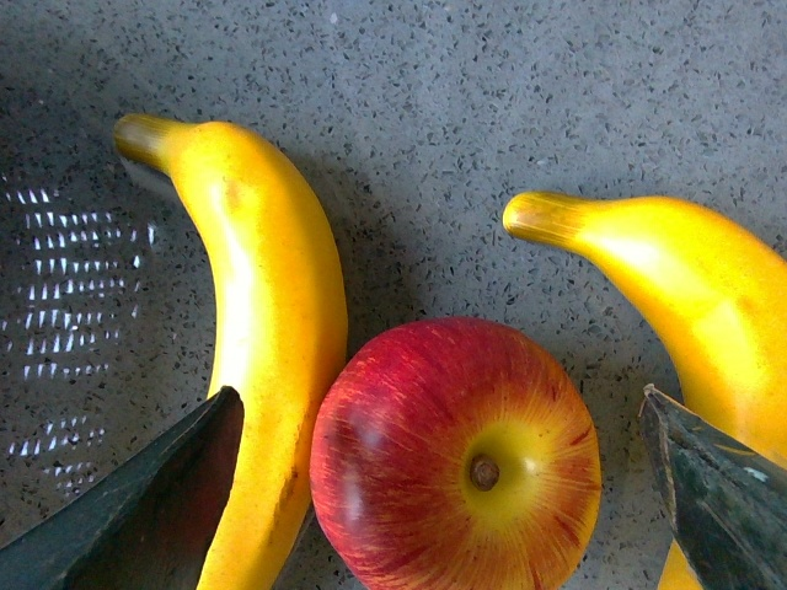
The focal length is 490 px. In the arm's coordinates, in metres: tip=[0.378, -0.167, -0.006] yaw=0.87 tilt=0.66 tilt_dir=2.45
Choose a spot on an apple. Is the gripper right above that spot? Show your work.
Apple: pixel (455, 456)
Where the gripper would land: (435, 404)
Offset right in the image: about 0.005 m
Offset up in the image: about -0.011 m
Image right, in the arm's axes = (cos(yaw), sin(yaw)) = (cos(0.87), sin(0.87)) = (0.645, 0.764)
Image up, in the arm's axes = (-sin(yaw), cos(yaw)) = (-0.764, 0.645)
Move = offset right * image right + offset up * image up = 0.005 * (0.645, 0.764) + (-0.011) * (-0.764, 0.645) = (0.012, -0.003) m
Goal = tip + move = (0.378, -0.167) + (0.012, -0.003) = (0.390, -0.170) m
Distance to move = sqrt(0.012^2 + (-0.003)^2) = 0.012 m
Lined up (within 0.02 m)? 0.012 < 0.02, so yes
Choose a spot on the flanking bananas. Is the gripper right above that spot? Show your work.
Flanking bananas: pixel (264, 309)
Where the gripper would land: (435, 404)
Offset right in the image: about -0.046 m
Offset up in the image: about 0.024 m
Image right, in the arm's axes = (cos(yaw), sin(yaw)) = (cos(0.87), sin(0.87)) = (0.645, 0.764)
Image up, in the arm's axes = (-sin(yaw), cos(yaw)) = (-0.764, 0.645)
Move = offset right * image right + offset up * image up = -0.046 * (0.645, 0.764) + 0.024 * (-0.764, 0.645) = (-0.048, -0.020) m
Goal = tip + move = (0.378, -0.167) + (-0.048, -0.020) = (0.330, -0.187) m
Distance to move = sqrt((-0.048)^2 + (-0.020)^2) = 0.052 m
Lined up (within 0.02 m)? 0.052 >= 0.02, so no
